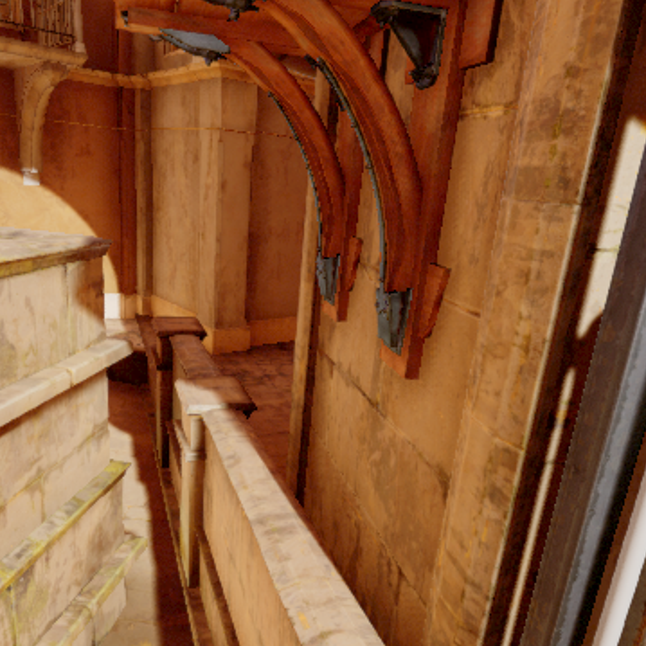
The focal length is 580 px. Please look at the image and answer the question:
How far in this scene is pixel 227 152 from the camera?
31.1 feet

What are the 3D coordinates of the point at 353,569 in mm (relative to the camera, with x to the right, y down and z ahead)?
(179, 1468, 3279)

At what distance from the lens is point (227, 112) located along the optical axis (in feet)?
30.6

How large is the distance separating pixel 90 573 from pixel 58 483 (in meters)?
1.12

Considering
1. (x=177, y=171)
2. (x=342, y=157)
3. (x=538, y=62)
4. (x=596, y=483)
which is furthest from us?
(x=177, y=171)

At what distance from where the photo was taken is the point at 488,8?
6.82 ft

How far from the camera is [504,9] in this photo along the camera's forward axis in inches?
80.5

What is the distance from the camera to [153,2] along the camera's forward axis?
9.40 feet

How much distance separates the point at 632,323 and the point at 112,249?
11839 mm

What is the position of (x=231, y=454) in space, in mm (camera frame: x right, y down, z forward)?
(-642, 928, 3921)

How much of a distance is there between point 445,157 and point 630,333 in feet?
3.87

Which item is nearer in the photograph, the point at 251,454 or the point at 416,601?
the point at 416,601

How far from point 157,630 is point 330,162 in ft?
16.4

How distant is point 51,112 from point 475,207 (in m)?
10.7

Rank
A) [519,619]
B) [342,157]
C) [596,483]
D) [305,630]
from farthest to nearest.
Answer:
[342,157]
[305,630]
[519,619]
[596,483]

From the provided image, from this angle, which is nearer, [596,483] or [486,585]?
[596,483]

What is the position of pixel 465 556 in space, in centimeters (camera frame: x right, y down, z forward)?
(49, 81, 191)

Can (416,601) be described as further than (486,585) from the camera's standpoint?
Yes

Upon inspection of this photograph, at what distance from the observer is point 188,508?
16.4 ft

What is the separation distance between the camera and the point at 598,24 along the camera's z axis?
4.88 ft

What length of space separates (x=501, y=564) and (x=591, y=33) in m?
1.51

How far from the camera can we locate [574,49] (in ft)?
5.05

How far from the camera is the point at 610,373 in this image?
4.74 ft
